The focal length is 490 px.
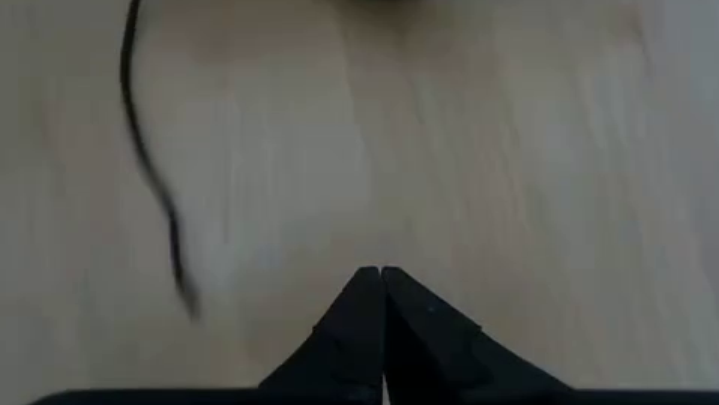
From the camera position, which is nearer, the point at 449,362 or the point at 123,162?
the point at 449,362

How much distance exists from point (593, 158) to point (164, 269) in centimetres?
12.2

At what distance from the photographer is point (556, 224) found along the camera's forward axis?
0.136 metres

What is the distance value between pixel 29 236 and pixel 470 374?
124 mm

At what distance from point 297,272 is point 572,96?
9.1 cm

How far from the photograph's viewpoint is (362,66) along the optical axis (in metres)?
0.138

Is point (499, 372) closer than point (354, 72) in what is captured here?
Yes

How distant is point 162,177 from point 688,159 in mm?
146

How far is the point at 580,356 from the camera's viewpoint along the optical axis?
13.2cm

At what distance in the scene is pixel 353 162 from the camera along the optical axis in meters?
0.135

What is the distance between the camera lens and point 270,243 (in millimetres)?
131

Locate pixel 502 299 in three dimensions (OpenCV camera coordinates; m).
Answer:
(0.038, 0.026, 0.133)

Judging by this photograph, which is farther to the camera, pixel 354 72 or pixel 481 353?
pixel 354 72

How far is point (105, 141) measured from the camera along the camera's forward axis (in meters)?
0.131

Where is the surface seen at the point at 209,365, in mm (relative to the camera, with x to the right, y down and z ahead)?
(-40, 43, 126)

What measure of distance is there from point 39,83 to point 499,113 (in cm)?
13.0

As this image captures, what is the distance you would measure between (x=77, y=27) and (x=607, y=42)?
0.152 meters

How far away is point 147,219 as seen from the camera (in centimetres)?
13.0

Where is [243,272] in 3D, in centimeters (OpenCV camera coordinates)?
(-3.1, 1.9, 12.9)

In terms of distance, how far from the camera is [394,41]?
0.457 feet

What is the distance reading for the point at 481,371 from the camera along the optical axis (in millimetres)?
62
